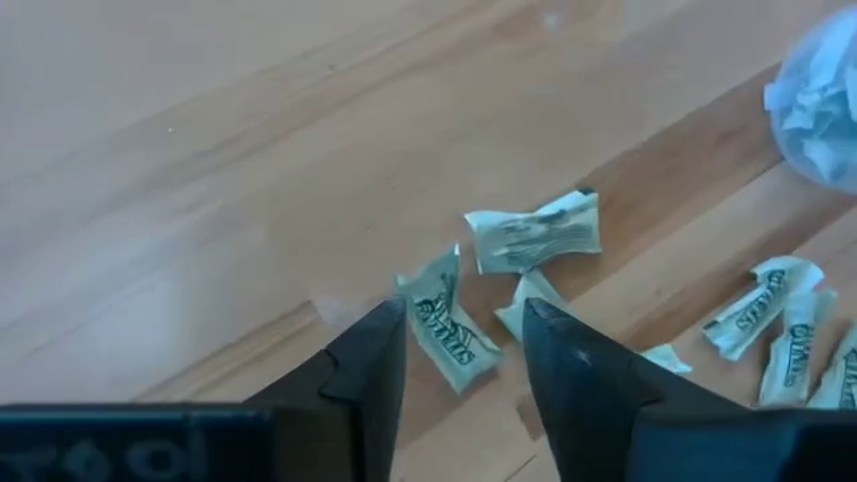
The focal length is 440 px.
- If the end effector wanted to touch the pale green paper sachet @ (457, 343), how should it shift along each of its own axes? Measure in centimeters.
- left: 0.0 cm, down: 3.7 cm, forward: 4.8 cm
